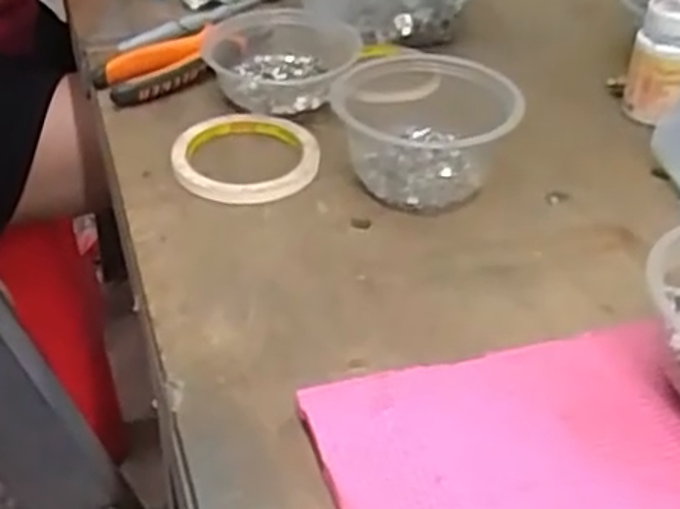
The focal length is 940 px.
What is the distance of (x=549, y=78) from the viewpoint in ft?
2.45

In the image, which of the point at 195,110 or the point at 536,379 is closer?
the point at 536,379

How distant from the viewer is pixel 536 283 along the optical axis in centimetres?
53.5

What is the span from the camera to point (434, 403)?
45.2cm

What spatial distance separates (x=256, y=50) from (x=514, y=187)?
0.23m

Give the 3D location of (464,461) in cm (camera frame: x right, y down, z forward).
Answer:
(5.4, 9.0, 42.8)

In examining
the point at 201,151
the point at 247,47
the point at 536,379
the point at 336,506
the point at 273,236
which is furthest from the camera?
the point at 247,47

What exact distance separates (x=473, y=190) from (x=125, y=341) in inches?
36.17

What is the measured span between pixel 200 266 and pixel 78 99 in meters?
0.45

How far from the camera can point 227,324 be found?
0.50 m

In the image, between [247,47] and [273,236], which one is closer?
[273,236]

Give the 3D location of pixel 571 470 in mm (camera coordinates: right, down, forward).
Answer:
(100, 93, 428)

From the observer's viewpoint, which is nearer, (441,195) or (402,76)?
(441,195)

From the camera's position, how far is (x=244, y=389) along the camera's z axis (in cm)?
46.9

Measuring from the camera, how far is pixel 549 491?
0.42 metres

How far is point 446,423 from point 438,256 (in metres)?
0.14

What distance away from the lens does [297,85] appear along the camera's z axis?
0.66m

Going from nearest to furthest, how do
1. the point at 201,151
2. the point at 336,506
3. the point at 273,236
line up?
the point at 336,506 < the point at 273,236 < the point at 201,151

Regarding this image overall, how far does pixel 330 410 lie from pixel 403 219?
0.17 meters

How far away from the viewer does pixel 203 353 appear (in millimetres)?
490

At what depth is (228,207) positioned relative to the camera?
1.929 feet

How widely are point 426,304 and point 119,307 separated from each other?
1121 millimetres

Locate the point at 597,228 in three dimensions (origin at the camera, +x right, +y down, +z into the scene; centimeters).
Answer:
(15.3, -1.6, 58.1)
